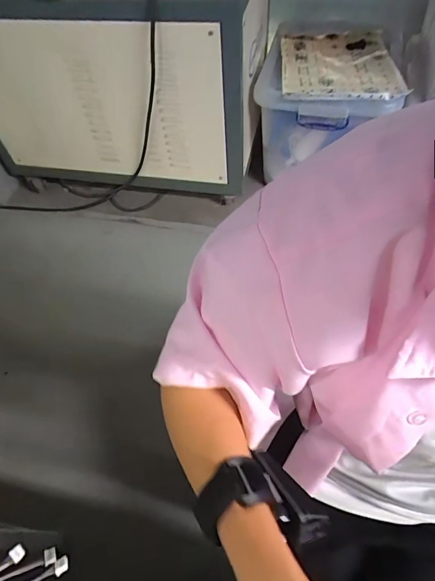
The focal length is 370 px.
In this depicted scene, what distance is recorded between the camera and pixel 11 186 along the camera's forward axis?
164.8 cm

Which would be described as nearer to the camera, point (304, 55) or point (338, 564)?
point (338, 564)

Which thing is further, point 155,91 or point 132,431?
point 155,91

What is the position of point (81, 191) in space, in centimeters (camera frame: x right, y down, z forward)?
(-63.3, -46.2, 170.2)

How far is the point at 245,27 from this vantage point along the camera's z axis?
113.3 centimetres

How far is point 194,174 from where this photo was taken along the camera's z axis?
147.4 cm

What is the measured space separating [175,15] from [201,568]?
1.41 meters

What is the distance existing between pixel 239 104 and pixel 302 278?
1.29 m

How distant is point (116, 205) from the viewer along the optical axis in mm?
1590

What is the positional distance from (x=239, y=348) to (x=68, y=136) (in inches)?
57.49

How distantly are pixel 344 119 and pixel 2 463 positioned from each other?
1499 mm

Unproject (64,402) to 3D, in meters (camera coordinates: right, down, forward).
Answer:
(-0.454, 0.331, 1.085)

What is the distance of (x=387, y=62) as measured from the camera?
1306 millimetres

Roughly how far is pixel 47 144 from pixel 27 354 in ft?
2.74

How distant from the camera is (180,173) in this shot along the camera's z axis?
145.1 centimetres

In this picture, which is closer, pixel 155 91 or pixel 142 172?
pixel 155 91

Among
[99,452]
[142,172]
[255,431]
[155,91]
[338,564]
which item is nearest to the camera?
[255,431]

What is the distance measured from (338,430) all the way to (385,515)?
18.7cm

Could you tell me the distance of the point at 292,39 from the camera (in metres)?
1.51

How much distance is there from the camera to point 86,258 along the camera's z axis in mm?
1496

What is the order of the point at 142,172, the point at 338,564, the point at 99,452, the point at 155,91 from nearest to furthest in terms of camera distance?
1. the point at 338,564
2. the point at 99,452
3. the point at 155,91
4. the point at 142,172

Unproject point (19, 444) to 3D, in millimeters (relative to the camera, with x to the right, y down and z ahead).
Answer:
(-575, 447, 1060)

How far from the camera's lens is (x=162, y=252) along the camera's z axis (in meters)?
1.48
